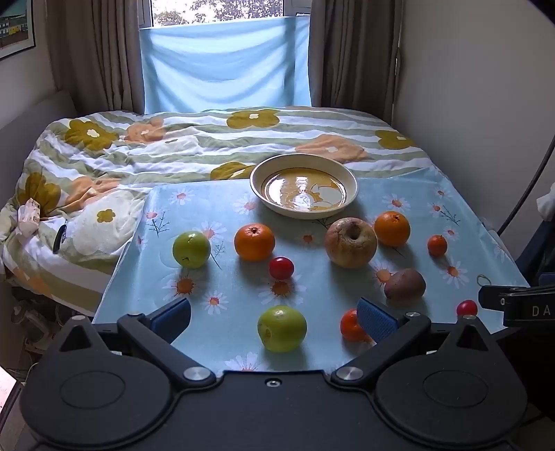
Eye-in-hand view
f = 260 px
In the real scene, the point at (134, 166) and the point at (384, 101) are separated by 150.3 cm, point to point.
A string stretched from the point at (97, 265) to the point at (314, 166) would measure 65.3 cm.
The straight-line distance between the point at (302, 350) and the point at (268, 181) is 32.8 cm.
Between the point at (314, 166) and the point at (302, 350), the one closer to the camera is the point at (302, 350).
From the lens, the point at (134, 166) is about 95.2 cm away.
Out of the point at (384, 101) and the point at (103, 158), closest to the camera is the point at (103, 158).
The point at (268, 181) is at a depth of 49.7 cm.
